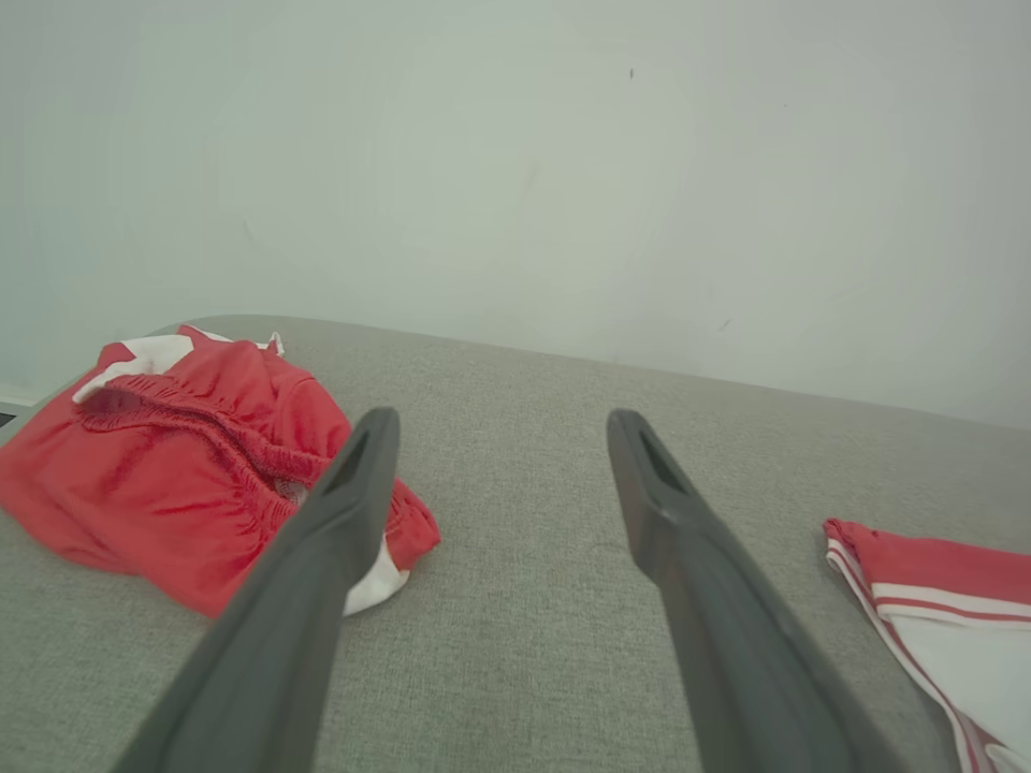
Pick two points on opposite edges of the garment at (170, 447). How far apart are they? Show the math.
Physical size ≈ 14.8 cm
Opposite edges: (84, 564), (249, 342)
Size in pixels = sqrt((249 - 84)^2 + (564 - 342)^2) = 277 px
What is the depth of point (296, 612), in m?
0.067
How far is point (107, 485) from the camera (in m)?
0.235
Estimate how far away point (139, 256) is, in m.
0.639
